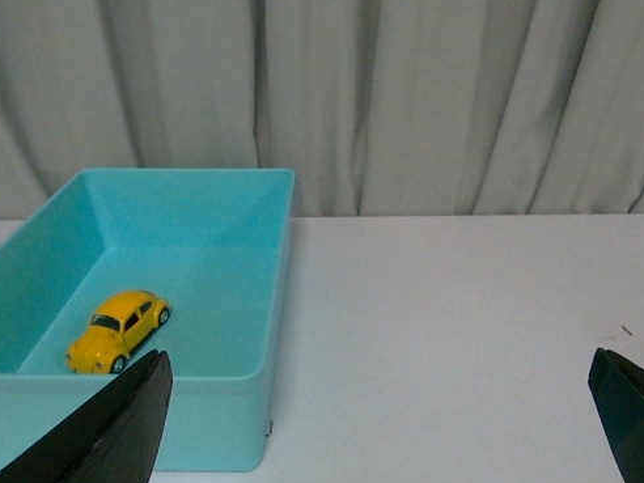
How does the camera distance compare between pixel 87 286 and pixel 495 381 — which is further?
pixel 87 286

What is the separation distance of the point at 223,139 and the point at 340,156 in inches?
5.23

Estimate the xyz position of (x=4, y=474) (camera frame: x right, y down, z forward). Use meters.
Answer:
(-0.042, 0.031, 0.068)

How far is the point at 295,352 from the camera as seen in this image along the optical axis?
18.83 inches

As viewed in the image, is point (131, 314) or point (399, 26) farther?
point (399, 26)

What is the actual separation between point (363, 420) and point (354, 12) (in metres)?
0.384

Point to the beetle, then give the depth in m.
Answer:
(118, 330), 0.421 m

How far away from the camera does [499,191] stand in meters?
0.626

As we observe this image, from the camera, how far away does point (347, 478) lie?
366mm

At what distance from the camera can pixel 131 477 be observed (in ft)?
0.278

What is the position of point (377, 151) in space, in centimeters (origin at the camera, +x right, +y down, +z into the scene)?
(6.3, -10.3, 59.5)

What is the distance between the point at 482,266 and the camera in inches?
25.49

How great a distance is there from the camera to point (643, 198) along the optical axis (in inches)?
24.34

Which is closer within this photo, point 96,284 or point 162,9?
point 162,9

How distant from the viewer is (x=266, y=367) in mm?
324

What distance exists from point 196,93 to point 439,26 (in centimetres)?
25.5

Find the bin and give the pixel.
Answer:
[223, 411]

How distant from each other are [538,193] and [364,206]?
0.209 m

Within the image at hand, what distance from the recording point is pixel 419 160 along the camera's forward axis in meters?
0.596
